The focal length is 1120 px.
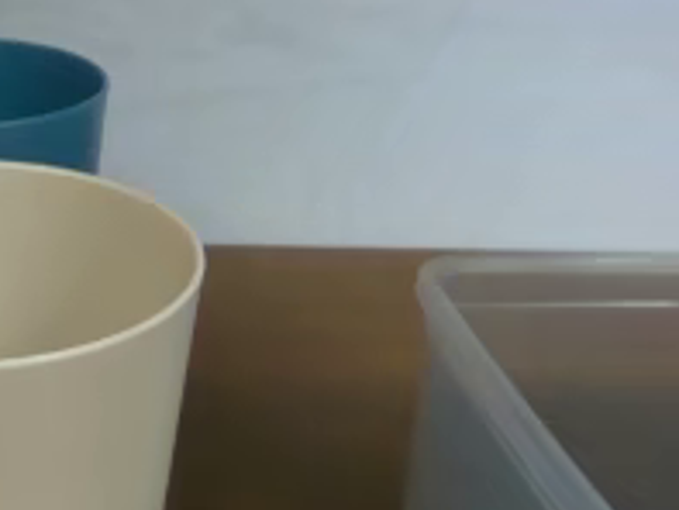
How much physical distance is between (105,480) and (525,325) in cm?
23.9

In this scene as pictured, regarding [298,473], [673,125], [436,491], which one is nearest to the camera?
[436,491]

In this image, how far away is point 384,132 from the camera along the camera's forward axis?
64.4 centimetres

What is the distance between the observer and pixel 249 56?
60.9 centimetres

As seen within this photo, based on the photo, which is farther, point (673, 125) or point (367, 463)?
point (673, 125)

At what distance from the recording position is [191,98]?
61.1cm

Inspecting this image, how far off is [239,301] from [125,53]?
144 mm

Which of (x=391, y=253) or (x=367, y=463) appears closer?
(x=367, y=463)

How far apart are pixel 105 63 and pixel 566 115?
25.2 cm

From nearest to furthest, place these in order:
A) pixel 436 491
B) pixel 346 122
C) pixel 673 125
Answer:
pixel 436 491 → pixel 346 122 → pixel 673 125

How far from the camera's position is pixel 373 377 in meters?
0.526

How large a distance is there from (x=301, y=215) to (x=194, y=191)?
0.206 ft

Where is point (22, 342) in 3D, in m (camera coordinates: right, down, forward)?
(-0.070, 0.019, 0.243)

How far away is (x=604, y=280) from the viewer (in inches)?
15.92

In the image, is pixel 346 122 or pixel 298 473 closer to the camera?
pixel 298 473

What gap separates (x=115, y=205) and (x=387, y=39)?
1.353ft

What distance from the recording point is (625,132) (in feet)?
2.221

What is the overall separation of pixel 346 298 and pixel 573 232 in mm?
164

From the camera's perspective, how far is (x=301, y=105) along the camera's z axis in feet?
2.056

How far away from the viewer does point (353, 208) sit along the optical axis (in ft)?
2.161

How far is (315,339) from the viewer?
55.1cm

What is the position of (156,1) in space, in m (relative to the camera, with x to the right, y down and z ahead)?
(-0.094, -0.130, 0.586)

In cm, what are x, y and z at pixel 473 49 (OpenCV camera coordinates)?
(6.5, -10.5, 63.7)
